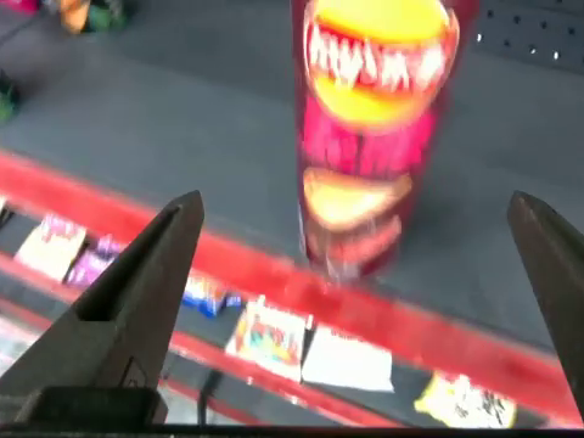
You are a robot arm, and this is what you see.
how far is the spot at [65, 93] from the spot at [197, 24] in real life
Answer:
Approx. 15.7 cm.
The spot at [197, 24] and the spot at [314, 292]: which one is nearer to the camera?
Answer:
The spot at [314, 292].
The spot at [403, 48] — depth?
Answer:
Approx. 10.5 cm.
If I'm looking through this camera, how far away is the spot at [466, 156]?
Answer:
Approx. 32.1 cm.
